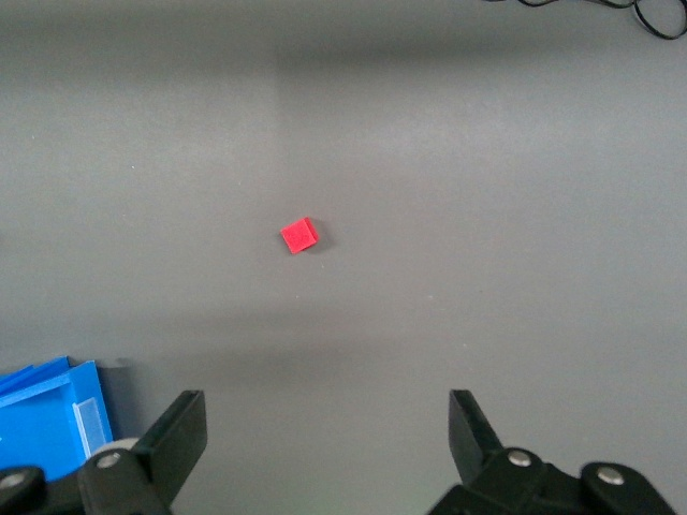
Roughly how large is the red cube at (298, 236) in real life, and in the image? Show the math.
Actual size ≈ 4.5 cm
Opposite edges: (286, 243), (314, 228)
Size in the image = √((314 − 286)² + (243 − 228)²) = 32 px
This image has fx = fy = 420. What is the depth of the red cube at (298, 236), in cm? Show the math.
Distance from the camera = focal length × actual size / size in the image = 420 × 4.5 / 32 = 59.1 cm
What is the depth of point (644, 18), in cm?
51.4
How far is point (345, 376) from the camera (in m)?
0.614
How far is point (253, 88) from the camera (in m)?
0.555
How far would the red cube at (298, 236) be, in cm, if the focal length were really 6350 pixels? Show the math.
Distance from the camera = focal length × actual size / size in the image = 6350 × 4.5 / 32 = 893.0 cm
